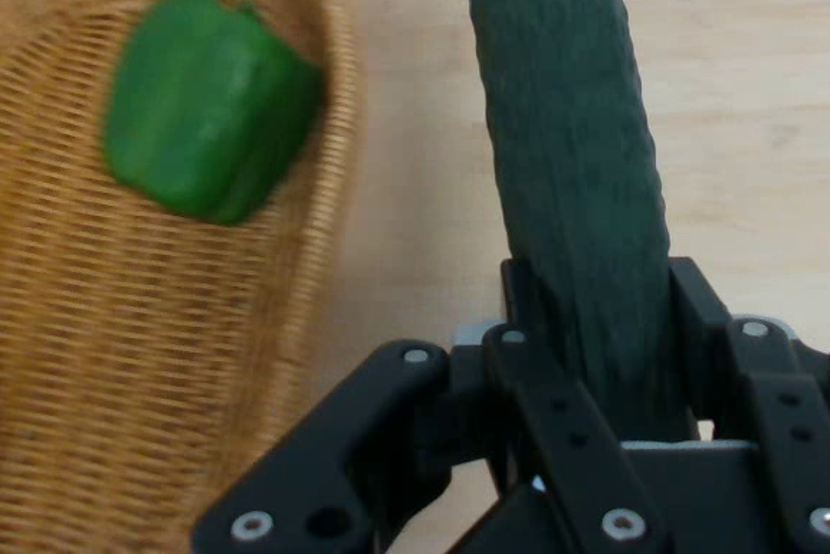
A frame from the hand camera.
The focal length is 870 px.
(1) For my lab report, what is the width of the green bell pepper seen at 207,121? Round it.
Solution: 7 cm, roughly.
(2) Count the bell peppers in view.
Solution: One bell pepper.
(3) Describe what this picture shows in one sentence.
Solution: A black robotic gripper holds a cucumber over a light wooden surface, beside a wicker basket with a green bell pepper in it.
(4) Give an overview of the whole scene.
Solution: A black mechanical gripper with visible screws grasps a dark green cucumber above a pale wooden surface. To the left is part of a woven brown basket, which has a shiny green bell pepper inside it.
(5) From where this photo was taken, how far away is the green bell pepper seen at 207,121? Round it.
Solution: Looks like 31 cm.
